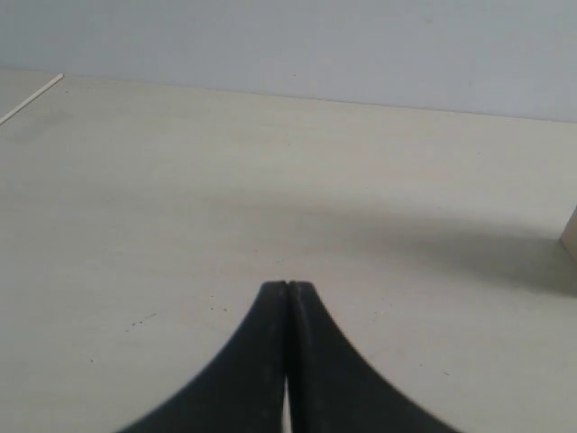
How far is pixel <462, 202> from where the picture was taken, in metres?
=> Looks like 0.471 m.
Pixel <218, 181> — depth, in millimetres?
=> 472 mm from the camera.
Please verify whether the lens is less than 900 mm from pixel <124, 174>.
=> Yes
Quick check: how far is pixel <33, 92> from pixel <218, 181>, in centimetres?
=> I'd say 33.3 cm.
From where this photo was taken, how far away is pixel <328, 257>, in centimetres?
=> Estimated at 38.8 cm.
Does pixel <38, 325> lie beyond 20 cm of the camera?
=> Yes
